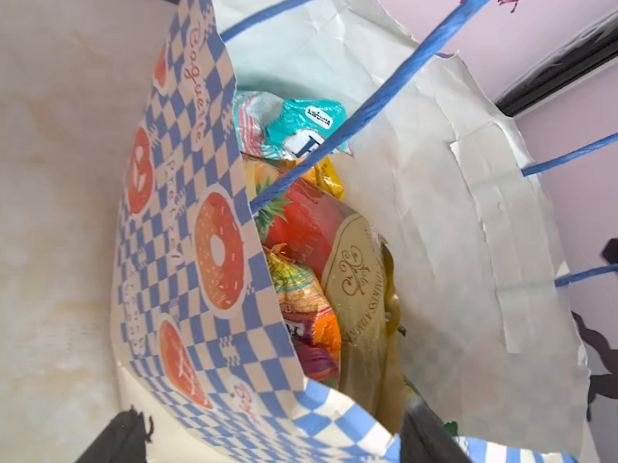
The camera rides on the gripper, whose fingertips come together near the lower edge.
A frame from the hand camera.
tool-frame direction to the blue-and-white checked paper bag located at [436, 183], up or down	down
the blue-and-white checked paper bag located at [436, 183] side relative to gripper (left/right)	right
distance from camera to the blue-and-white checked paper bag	0.341 m
